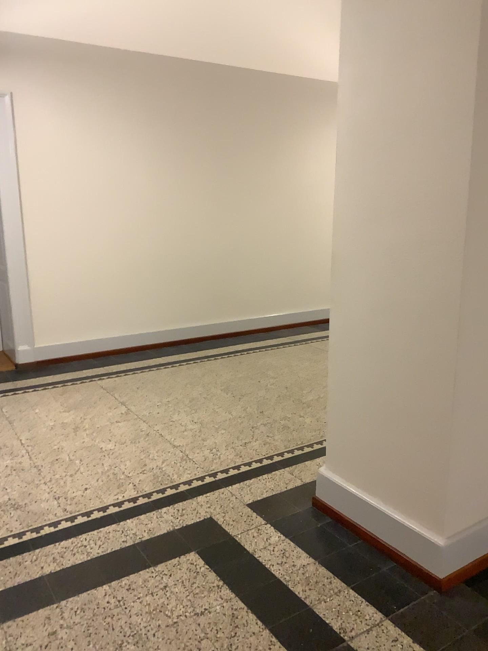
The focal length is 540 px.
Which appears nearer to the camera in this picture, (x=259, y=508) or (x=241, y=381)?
(x=259, y=508)

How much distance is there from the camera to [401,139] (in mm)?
2100

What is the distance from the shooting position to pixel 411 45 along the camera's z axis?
2012 mm

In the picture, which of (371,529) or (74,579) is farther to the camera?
(371,529)

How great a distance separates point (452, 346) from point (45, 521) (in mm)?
2037

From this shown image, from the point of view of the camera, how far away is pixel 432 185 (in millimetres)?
1999

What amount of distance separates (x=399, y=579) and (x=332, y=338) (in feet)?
3.45

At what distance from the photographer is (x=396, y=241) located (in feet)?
7.16

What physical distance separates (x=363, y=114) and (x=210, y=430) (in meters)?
2.31

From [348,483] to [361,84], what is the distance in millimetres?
1797

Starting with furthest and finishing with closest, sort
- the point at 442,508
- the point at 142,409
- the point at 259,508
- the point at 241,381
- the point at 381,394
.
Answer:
the point at 241,381 → the point at 142,409 → the point at 259,508 → the point at 381,394 → the point at 442,508

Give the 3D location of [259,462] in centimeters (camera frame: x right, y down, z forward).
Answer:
(10, 86, 324)

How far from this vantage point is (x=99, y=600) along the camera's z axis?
82.7 inches

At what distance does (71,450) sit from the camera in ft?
11.2

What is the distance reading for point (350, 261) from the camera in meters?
2.40

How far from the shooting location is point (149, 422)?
3867 millimetres

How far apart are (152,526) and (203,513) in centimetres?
26

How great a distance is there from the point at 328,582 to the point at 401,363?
3.07 feet

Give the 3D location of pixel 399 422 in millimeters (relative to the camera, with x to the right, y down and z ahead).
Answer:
(656, 436, 2277)

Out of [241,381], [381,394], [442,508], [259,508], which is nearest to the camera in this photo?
[442,508]

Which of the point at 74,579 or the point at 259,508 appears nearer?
the point at 74,579

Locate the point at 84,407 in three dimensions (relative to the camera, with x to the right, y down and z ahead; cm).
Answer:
(-122, 68, 415)

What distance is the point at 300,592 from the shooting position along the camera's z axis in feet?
7.02
